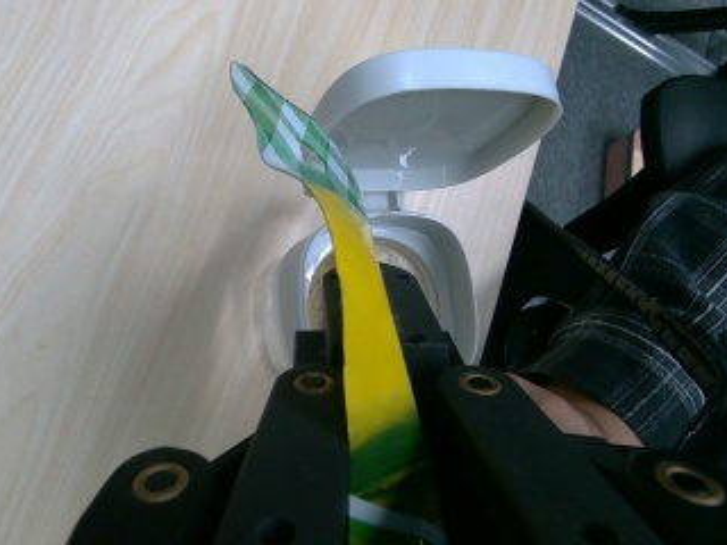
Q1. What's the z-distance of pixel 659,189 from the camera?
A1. About 37.4 centimeters from the camera.

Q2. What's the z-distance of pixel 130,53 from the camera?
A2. About 27.5 centimeters from the camera.

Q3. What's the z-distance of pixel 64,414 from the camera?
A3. About 24.0 centimeters from the camera.

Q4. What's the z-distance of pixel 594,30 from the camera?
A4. About 128.2 centimeters from the camera.

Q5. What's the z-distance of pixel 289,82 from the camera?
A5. About 30.6 centimeters from the camera.

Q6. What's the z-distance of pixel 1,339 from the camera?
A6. About 23.5 centimeters from the camera.

